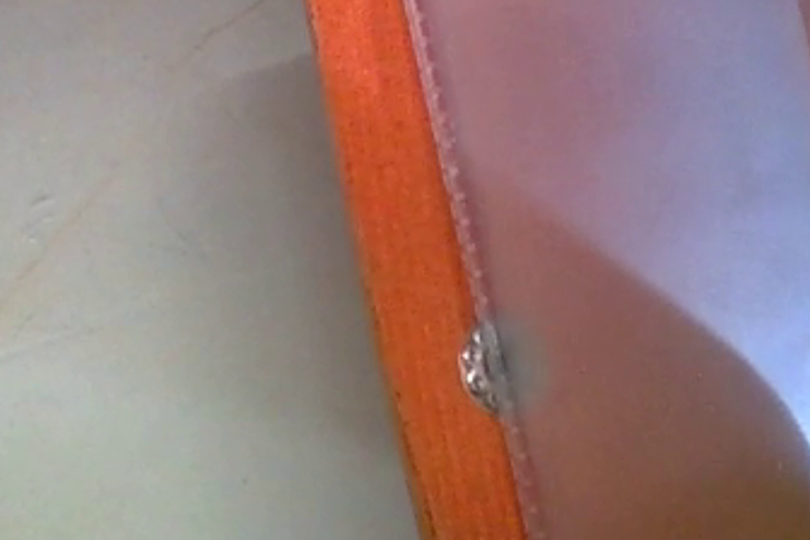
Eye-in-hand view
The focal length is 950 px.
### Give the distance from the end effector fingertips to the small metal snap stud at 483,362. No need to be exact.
Approx. 1 in

